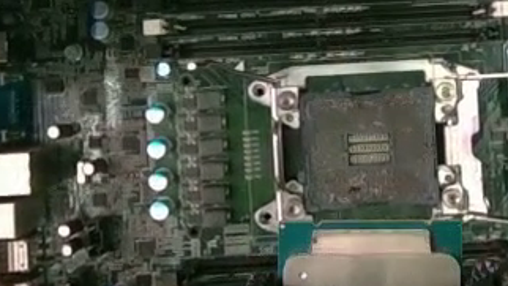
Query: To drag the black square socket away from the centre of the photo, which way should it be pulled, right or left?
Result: right
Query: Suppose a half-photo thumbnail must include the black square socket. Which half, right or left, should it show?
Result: right
